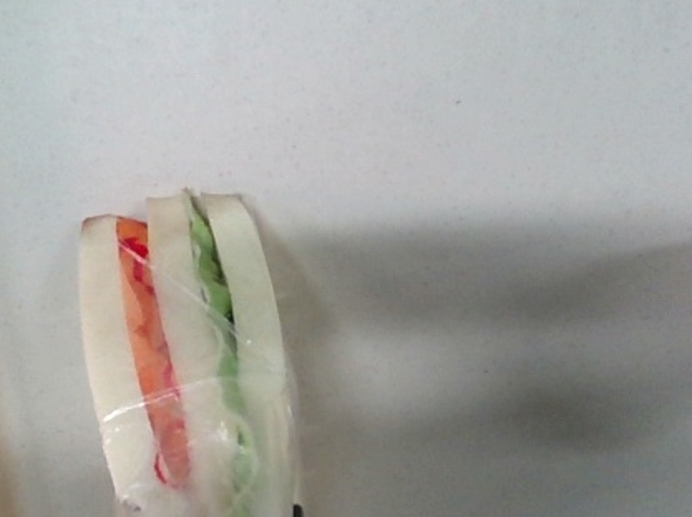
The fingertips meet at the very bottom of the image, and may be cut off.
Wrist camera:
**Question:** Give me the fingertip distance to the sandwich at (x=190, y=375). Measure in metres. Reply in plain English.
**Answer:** The distance from the fingertips to the sandwich at (x=190, y=375) is 0.043 metres.

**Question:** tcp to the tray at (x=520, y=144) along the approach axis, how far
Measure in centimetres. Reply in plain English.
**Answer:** The tray at (x=520, y=144) lies ahead of the gripper tips, along the gripper axis, by 2.8 centimetres.

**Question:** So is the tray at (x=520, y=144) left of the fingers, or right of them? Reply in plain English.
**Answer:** For alignment with the tray at (x=520, y=144), the direction of travel is right.

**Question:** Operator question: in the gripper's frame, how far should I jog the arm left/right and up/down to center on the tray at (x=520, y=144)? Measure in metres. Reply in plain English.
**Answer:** To center the tray at (x=520, y=144) on the tool axis, the gripper moves 0.084 metres to the right and 0.092 metres up.

